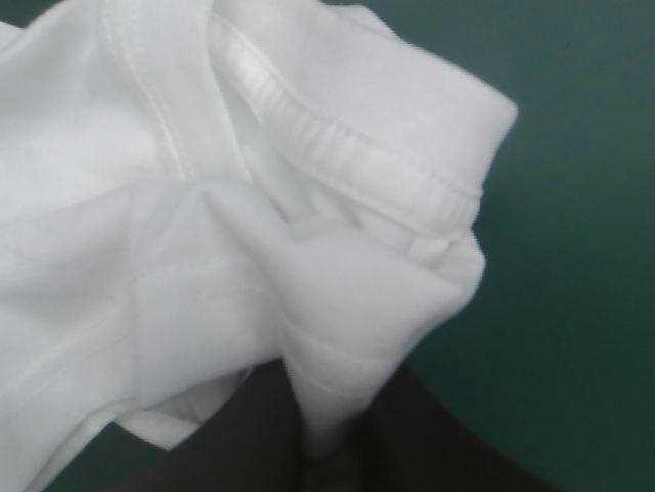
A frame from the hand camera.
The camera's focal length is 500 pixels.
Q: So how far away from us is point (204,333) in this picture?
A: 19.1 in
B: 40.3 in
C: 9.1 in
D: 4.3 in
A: D
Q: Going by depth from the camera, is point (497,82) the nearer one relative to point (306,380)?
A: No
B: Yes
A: A
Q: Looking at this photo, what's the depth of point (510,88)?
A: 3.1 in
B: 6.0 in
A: B
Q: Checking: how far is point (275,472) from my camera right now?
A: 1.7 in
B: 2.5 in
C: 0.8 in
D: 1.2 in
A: B
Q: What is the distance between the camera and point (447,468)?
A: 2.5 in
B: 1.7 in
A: A
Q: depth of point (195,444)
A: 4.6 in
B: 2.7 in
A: B
